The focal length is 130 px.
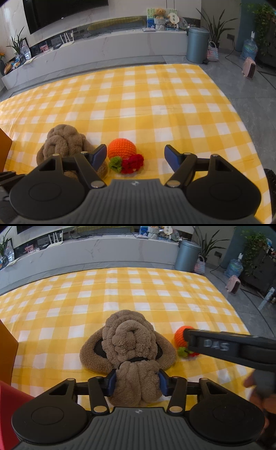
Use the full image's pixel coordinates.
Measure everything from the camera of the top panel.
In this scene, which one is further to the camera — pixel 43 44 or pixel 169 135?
pixel 43 44

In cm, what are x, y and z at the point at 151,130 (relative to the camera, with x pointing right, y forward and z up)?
(2.5, 20.2, -2.3)

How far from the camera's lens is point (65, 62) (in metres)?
1.374

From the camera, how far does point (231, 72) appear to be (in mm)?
1103

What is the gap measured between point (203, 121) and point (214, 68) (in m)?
1.330

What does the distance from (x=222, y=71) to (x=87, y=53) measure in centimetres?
156.7

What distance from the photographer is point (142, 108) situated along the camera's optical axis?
237 millimetres

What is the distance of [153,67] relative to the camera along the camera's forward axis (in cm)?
34.7

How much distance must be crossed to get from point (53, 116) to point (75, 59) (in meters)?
1.436

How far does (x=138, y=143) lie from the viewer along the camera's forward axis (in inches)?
7.42

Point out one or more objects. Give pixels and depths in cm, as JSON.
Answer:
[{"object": "brown plush toy", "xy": [65, 143], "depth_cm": 13.4}, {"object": "crocheted orange fruit", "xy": [122, 149], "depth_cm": 15.8}]

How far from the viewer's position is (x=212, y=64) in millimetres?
1225

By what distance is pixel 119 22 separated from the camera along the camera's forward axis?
4.229ft

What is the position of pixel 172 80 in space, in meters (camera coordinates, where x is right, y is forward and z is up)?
(0.089, 0.293, 0.086)

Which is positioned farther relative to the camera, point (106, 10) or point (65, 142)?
point (106, 10)

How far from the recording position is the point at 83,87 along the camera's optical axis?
30.6 centimetres

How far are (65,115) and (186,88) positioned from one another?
0.881 ft
